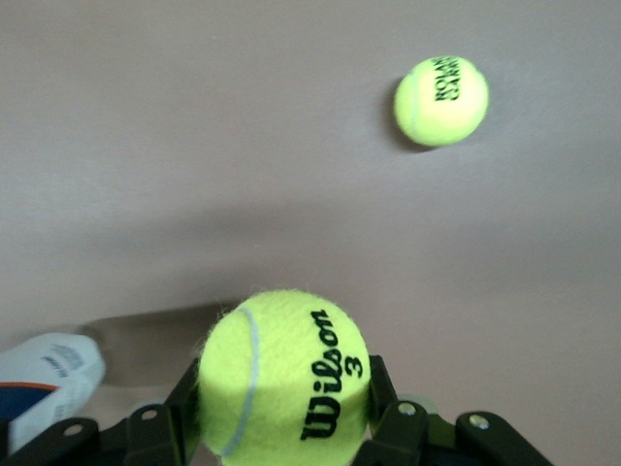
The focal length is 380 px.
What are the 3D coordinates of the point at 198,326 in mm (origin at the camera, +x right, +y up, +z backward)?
(-113, -91, -370)

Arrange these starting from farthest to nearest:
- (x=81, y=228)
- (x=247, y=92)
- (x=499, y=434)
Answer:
(x=81, y=228), (x=247, y=92), (x=499, y=434)

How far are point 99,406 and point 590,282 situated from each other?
503mm

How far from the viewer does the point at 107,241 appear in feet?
1.179

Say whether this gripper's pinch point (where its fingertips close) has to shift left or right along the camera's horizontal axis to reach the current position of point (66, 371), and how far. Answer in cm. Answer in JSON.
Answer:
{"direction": "left", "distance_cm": 17.1}

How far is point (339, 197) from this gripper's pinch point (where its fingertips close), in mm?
208

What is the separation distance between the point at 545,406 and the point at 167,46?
1.632 ft

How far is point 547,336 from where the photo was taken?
36.0cm

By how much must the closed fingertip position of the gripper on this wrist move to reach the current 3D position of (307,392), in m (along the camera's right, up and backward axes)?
(0.009, 0.012, 0.051)

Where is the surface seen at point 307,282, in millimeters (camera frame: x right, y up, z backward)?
(-5, -45, -359)

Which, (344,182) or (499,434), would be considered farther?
(344,182)

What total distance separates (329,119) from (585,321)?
310mm

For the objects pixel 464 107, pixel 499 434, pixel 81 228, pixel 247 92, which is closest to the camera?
pixel 499 434

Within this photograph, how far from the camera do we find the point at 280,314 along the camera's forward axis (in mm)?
129

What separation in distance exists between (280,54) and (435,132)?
0.496ft

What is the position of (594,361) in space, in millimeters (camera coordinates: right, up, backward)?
(274, -124, -362)

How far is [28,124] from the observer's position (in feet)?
1.132

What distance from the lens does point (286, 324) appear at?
0.125 m

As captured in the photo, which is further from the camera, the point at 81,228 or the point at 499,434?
the point at 81,228

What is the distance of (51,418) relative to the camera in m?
0.253

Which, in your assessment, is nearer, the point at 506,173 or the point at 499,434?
the point at 499,434

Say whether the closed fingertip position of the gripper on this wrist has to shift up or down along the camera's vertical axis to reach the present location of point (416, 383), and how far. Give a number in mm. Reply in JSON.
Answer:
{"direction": "down", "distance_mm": 89}

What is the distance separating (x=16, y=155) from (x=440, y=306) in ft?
1.394

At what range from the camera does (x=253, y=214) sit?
351mm

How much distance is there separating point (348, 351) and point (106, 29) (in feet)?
1.179

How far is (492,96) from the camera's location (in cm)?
32.8

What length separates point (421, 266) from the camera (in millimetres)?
354
